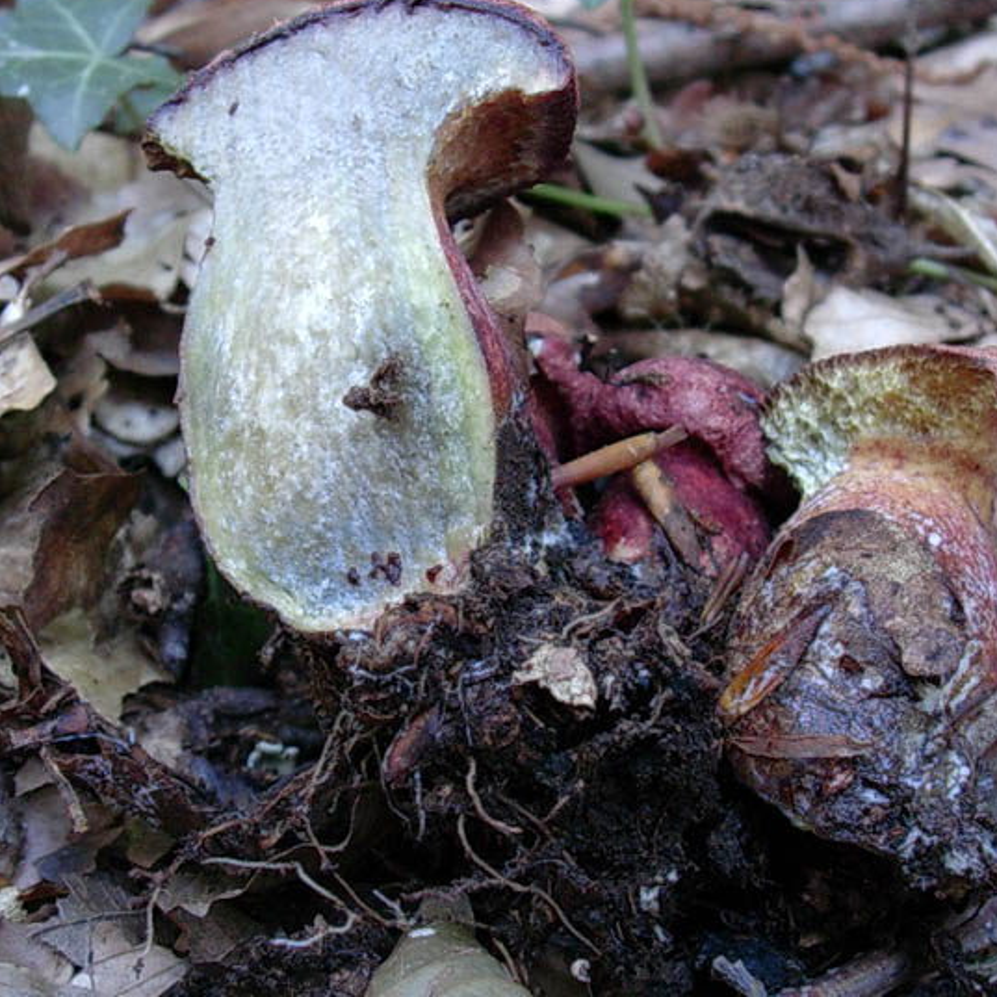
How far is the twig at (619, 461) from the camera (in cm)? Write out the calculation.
Endpoints: (552, 482), (686, 432)
True size: about 3.0 cm
Apparent size = sqrt((686 - 552)^2 + (482 - 432)^2) = 143 px
Focal length: about 1930 px
Depth = focal length * true size / apparent size = 1930 * 3.0 / 143 = 40.5 cm
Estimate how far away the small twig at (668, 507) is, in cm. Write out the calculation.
Endpoints: (638, 464), (703, 568)
True size: about 2.6 cm
Apparent size = sqrt((703 - 638)^2 + (568 - 464)^2) = 123 px
Depth = focal length * true size / apparent size = 1930 * 2.6 / 123 = 40.8 cm
